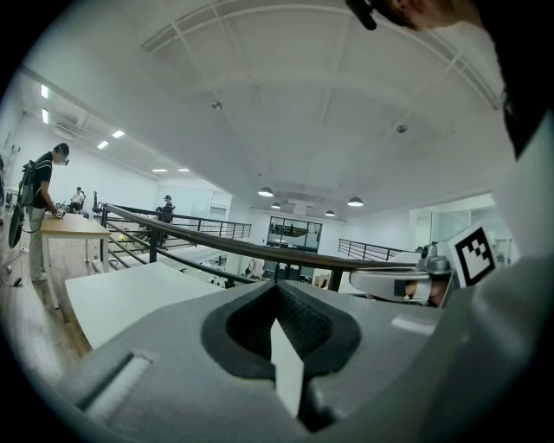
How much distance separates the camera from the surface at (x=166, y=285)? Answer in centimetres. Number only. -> 50.4
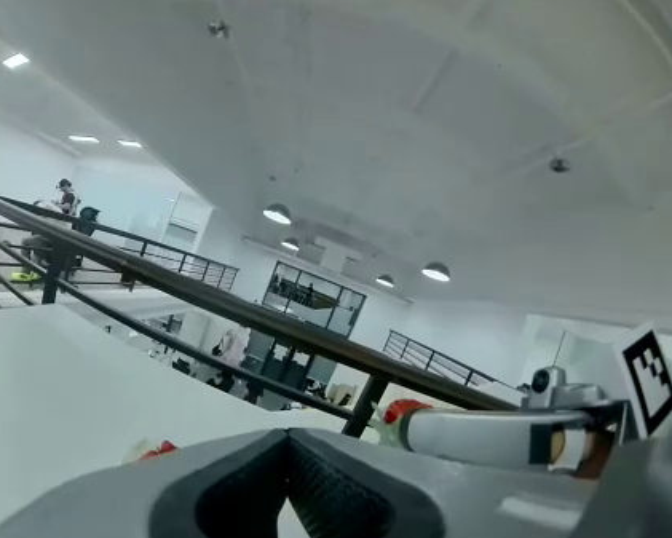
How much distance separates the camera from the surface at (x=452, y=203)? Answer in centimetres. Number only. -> 449.2
